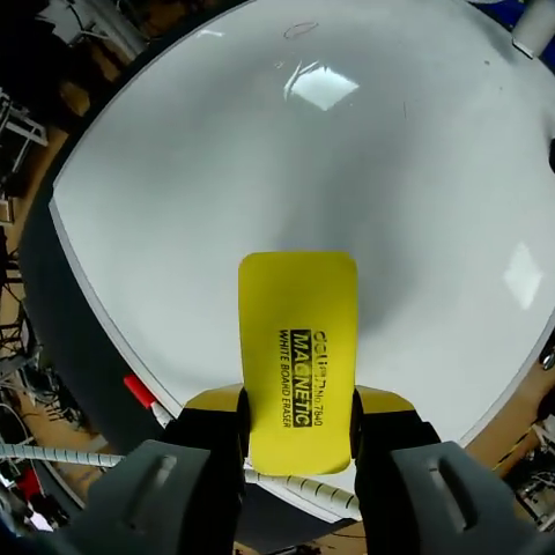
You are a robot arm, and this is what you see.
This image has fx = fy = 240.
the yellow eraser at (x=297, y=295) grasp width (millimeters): 43
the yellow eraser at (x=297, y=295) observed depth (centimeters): 9.1
